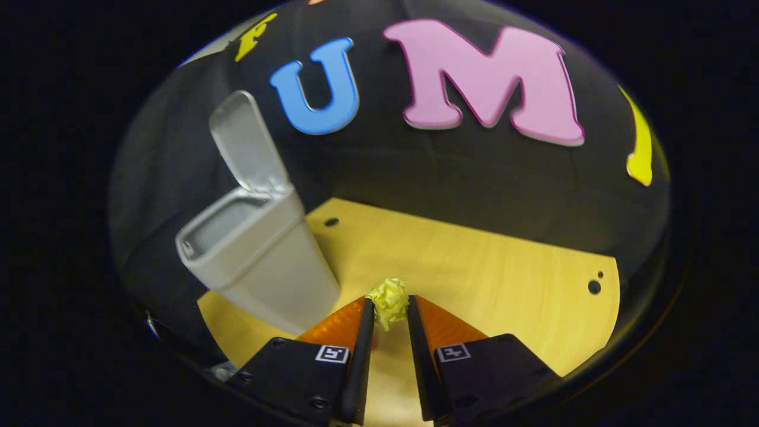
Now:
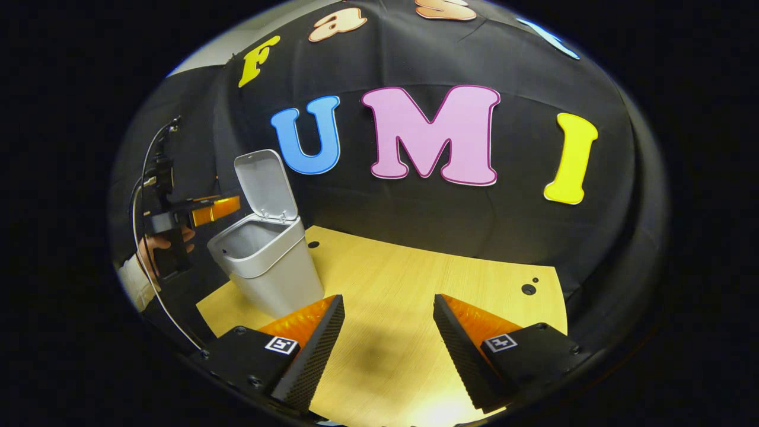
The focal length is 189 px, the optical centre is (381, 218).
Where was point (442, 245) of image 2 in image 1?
[501, 224]
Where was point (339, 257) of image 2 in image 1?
[364, 239]
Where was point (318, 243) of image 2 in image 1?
[337, 220]
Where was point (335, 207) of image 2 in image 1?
[357, 174]
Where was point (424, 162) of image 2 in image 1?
[486, 104]
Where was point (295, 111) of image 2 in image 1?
[297, 64]
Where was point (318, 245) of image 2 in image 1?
[337, 223]
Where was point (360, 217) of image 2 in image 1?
[391, 186]
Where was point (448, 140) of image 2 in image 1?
[518, 78]
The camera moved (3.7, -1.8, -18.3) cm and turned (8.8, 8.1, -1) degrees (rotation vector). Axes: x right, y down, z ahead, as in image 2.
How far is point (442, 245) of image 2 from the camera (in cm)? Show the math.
In image 1: (501, 224)
Lens distortion: too large to triangulate
Depth ~ 65.5 cm
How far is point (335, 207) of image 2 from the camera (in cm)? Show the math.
In image 1: (357, 174)
Lens distortion: small
Corrected for the turn = (357, 174) rotated by (-8.8, -8.1, 1) degrees = (331, 202)
Disparity in y = 202 - 207 = -5 px, too small to triangulate
Depth ~ 74.2 cm
